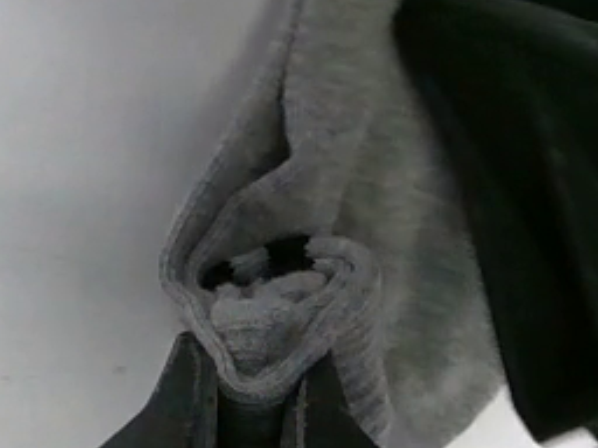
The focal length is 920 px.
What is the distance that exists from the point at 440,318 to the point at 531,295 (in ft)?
0.136

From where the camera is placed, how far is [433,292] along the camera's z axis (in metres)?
0.182

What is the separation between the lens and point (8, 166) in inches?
6.24

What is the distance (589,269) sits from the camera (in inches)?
4.99

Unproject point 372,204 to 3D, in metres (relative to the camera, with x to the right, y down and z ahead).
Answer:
(0.014, -0.004, 0.171)

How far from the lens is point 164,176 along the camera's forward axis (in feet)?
0.559

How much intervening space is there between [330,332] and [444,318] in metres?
0.052

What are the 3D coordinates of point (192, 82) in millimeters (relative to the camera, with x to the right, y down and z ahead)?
(-19, -25, 164)

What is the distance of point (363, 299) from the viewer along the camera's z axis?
14.7cm

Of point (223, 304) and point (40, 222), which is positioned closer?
point (223, 304)

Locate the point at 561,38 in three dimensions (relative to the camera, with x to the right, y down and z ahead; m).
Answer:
(0.037, -0.026, 0.131)

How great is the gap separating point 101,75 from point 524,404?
0.291 feet

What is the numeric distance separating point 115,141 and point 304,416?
0.252 feet

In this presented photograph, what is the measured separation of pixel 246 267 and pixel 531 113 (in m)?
0.051

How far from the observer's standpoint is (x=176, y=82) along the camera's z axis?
0.163 meters

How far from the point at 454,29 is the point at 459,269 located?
5.3 centimetres

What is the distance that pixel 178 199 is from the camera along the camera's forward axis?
0.570 ft

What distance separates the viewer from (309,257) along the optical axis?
6.05 inches

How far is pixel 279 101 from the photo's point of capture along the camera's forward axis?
164 mm
